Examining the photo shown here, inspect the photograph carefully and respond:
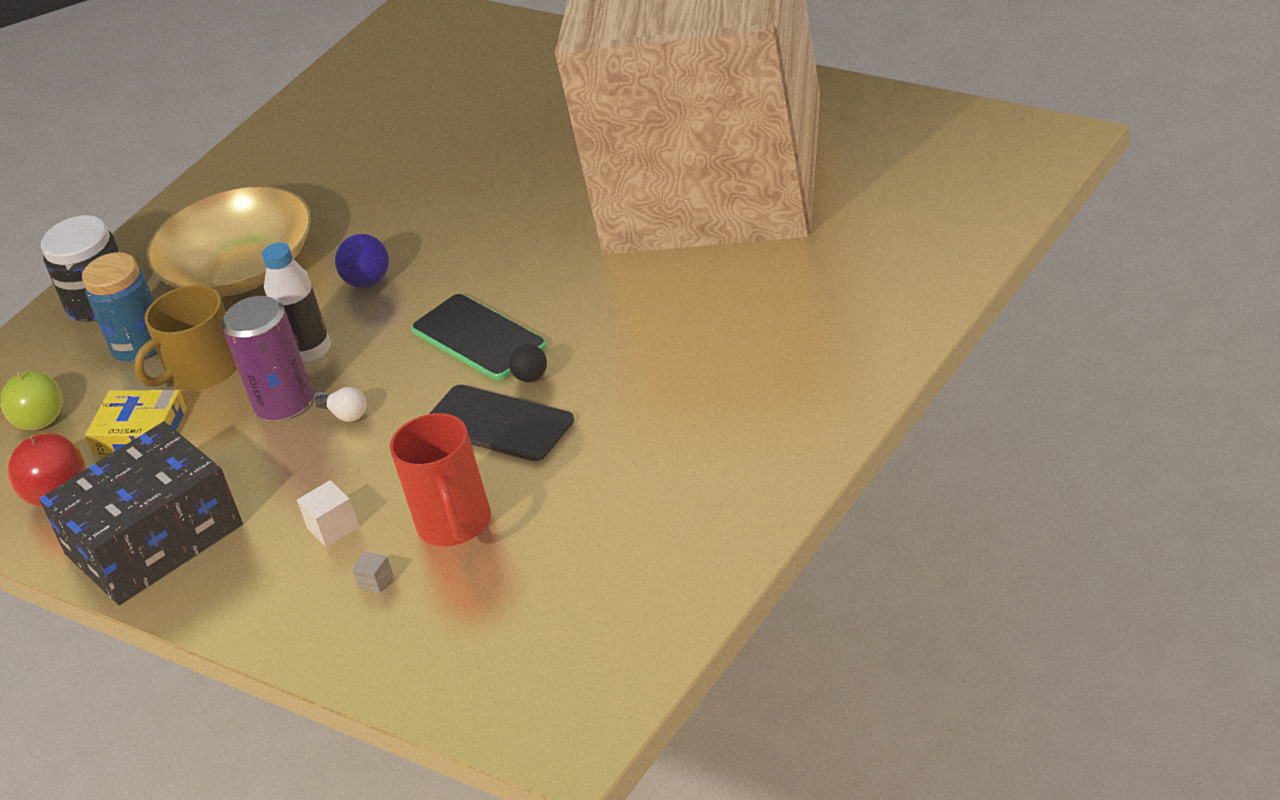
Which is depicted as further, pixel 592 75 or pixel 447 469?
pixel 592 75

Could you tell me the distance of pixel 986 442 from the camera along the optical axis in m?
3.294

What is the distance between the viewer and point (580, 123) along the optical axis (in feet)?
8.111

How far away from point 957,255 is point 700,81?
1.073 feet

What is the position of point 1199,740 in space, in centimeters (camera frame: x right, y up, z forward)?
(67.3, -41.0, 282.4)

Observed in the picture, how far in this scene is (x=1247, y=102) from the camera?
12.467 ft

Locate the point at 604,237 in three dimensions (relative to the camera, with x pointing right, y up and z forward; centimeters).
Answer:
(-3.9, 17.8, 256.8)

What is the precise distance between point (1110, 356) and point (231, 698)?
4.374ft

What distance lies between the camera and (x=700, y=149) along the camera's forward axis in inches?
97.61

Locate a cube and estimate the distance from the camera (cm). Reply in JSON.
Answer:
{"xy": [372, 571], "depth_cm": 221.8}

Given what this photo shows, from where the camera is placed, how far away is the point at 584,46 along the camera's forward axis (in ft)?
7.925

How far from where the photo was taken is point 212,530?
231.9cm

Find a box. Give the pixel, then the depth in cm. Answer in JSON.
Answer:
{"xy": [141, 512], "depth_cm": 226.2}

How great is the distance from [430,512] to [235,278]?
56.0 cm

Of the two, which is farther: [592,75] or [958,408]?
[958,408]

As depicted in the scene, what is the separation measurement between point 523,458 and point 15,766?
3.828 ft

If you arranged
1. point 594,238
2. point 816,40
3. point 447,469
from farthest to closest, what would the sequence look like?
point 816,40 → point 594,238 → point 447,469

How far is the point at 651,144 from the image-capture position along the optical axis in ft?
8.140

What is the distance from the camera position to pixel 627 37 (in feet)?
7.922
